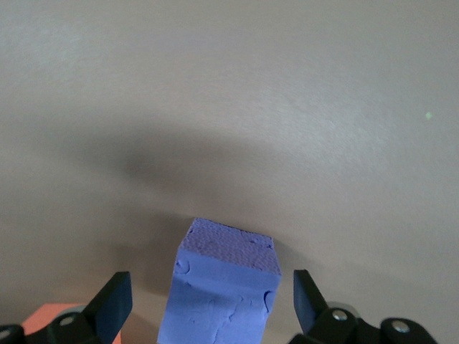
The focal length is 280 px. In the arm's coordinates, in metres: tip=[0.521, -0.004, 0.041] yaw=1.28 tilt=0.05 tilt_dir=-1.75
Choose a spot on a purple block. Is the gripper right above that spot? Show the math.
Purple block: pixel (226, 271)
Spot straight below the gripper: (212, 274)
Error right in the image ≈ 0.009 m
Error up in the image ≈ 0.008 m
Image right, in the arm's axes = (cos(yaw), sin(yaw)) = (cos(1.28), sin(1.28)) = (0.287, 0.958)
Image up, in the arm's axes = (-sin(yaw), cos(yaw)) = (-0.958, 0.287)
Move = error right × image right + error up × image up = 0.009 × (0.287, 0.958) + 0.008 × (-0.958, 0.287) = (-0.005, 0.011) m
Target = tip + move = (0.521, -0.004) + (-0.005, 0.011) = (0.516, 0.007) m
Distance to move = √((-0.005)² + 0.011²) = 0.012 m
Lined up (within 0.02 m)? 0.012 < 0.02, so yes
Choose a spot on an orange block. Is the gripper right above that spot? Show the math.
Orange block: pixel (44, 315)
Spot straight below the gripper: (212, 274)
Error right in the image ≈ -0.132 m
Error up in the image ≈ -0.051 m
Image right, in the arm's axes = (cos(yaw), sin(yaw)) = (cos(1.28), sin(1.28)) = (0.287, 0.958)
Image up, in the arm's axes = (-sin(yaw), cos(yaw)) = (-0.958, 0.287)
Move = error right × image right + error up × image up = -0.132 × (0.287, 0.958) + (-0.051) × (-0.958, 0.287) = (0.011, -0.141) m
Target = tip + move = (0.521, -0.004) + (0.011, -0.141) = (0.532, -0.145) m
Distance to move = √(0.011² + (-0.141)²) = 0.141 m
Lined up (within 0.02 m)? 0.141 ≥ 0.02, so no
